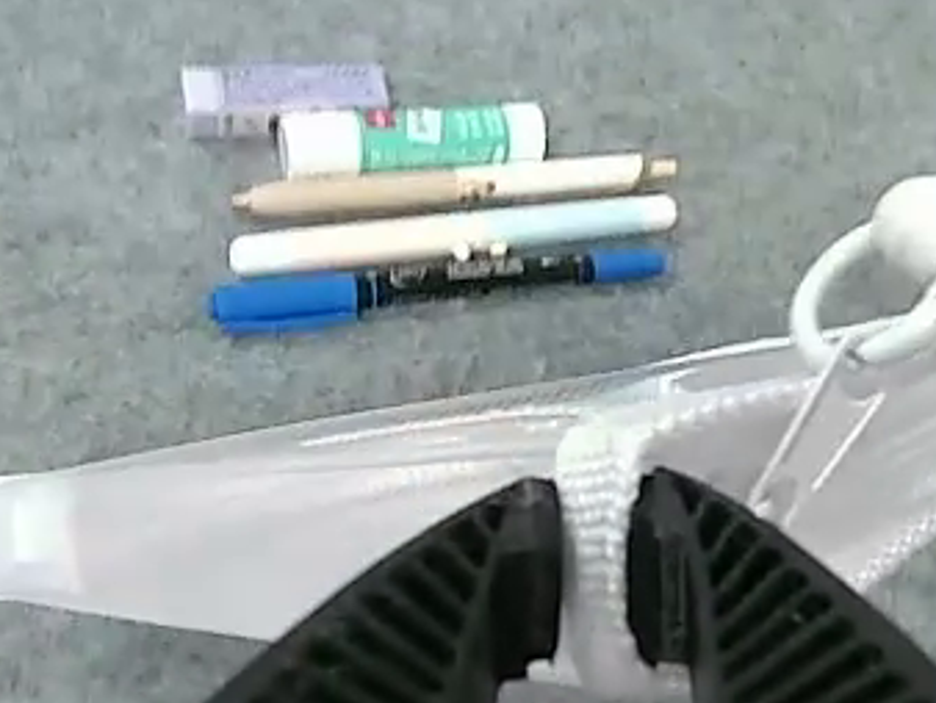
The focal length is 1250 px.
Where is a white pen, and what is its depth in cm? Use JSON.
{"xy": [366, 244], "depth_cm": 39.4}
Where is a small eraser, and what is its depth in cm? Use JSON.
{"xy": [231, 101], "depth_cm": 40.4}
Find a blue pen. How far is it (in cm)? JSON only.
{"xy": [286, 303], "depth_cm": 37.2}
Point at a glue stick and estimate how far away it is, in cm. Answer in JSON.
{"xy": [342, 142], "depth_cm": 40.7}
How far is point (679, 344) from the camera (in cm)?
42.1
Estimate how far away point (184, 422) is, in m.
0.35
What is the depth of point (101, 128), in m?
0.38
